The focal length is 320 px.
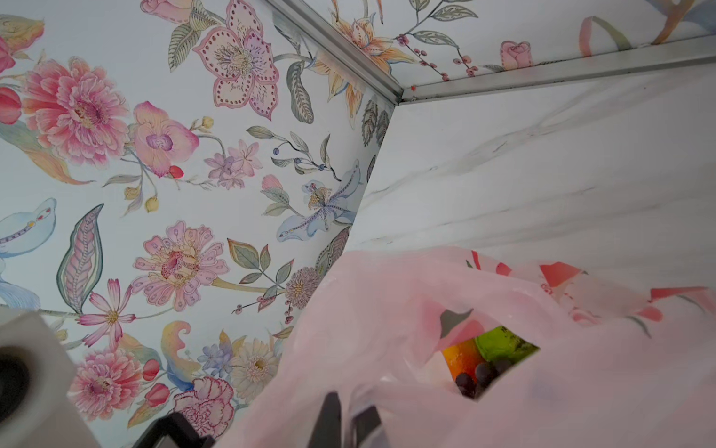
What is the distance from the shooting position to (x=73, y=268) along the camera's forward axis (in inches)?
18.09

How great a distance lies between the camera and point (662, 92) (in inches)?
13.64

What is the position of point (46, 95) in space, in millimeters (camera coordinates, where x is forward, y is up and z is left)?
(407, 161, 418)

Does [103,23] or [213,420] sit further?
[213,420]

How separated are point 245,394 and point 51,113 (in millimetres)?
575

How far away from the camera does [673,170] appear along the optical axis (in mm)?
321

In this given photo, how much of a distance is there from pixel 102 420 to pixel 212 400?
7.11 inches

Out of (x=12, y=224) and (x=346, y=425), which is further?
(x=12, y=224)

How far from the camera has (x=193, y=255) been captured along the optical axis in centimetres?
55.7

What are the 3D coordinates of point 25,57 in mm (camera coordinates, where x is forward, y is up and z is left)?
(389, 200, 428)

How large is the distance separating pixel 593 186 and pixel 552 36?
202 millimetres

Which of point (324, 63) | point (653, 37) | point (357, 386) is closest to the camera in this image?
point (357, 386)

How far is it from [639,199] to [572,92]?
0.511 ft

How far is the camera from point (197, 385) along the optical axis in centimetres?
60.6

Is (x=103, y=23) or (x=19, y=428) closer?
(x=19, y=428)

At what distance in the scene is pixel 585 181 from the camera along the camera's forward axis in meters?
0.374

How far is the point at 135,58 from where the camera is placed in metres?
0.455

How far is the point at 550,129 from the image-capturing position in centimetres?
42.2

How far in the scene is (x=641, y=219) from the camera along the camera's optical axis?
1.074 feet

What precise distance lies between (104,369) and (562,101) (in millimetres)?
789

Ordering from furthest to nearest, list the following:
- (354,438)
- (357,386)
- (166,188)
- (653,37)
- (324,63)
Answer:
(324,63)
(166,188)
(653,37)
(357,386)
(354,438)

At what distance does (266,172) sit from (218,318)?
283 millimetres

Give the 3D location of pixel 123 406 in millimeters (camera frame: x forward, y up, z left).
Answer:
(533, -302, 415)
